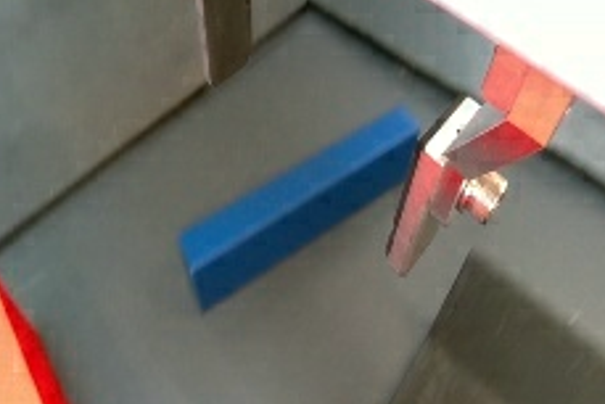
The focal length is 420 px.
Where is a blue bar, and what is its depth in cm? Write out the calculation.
Location: (294, 217)
Edges: (189, 274), (416, 124)
Span in pixels = sqrt((416 - 189)^2 + (274 - 124)^2) = 272 px
Actual span: about 15.0 cm
Distance = focal length * actual span / span in pixels = 420 * 15.0 / 272 = 23.2 cm
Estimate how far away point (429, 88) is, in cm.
32.1
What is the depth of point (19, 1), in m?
0.244
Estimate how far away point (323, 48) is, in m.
0.345
